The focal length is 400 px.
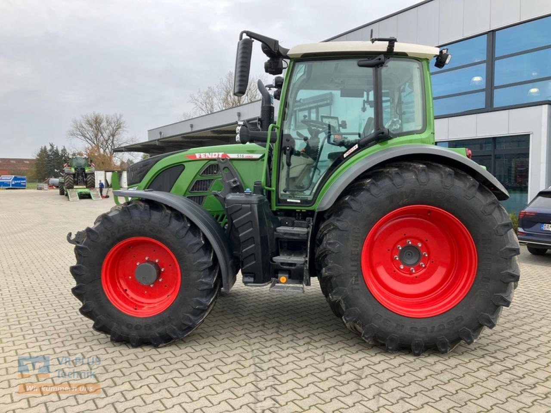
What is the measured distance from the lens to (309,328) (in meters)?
3.89

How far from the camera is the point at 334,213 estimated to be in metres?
3.34

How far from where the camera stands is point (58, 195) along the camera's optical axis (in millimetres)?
29859

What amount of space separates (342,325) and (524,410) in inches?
67.6

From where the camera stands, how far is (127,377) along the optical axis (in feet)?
9.57

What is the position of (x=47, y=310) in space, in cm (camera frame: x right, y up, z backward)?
(-257, -118, -454)

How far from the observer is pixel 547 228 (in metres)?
6.98

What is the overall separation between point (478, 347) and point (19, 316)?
4.58 metres

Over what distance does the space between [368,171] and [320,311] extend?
176cm

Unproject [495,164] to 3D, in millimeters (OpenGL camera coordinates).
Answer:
(6123, 1155, -11203)

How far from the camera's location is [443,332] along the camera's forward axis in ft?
10.4

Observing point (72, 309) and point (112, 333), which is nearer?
point (112, 333)

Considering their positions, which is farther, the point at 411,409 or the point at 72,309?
the point at 72,309

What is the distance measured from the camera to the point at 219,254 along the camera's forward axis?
3.38m

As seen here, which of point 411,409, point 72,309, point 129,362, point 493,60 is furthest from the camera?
point 493,60

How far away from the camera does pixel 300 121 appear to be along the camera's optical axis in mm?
3645

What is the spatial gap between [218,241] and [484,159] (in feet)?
34.1

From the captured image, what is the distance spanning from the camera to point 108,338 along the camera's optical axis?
11.9ft

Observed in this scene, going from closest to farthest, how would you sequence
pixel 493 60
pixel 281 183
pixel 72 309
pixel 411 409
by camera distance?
pixel 411 409
pixel 281 183
pixel 72 309
pixel 493 60

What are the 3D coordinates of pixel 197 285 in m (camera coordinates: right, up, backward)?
(-0.64, -0.65, -3.32)

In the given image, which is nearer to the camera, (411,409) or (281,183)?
(411,409)

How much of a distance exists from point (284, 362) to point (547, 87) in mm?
10815

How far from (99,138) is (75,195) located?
115ft
